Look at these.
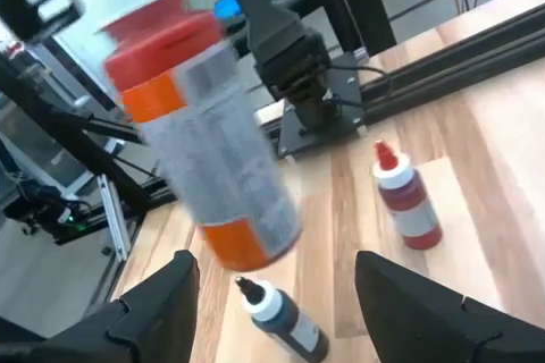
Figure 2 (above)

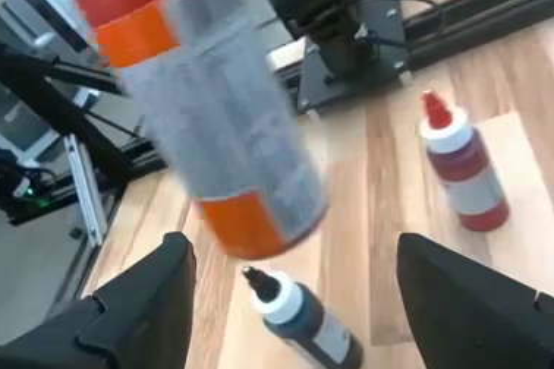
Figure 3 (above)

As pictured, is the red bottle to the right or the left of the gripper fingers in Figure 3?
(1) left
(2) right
(2) right

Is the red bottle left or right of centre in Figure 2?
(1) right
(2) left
(1) right

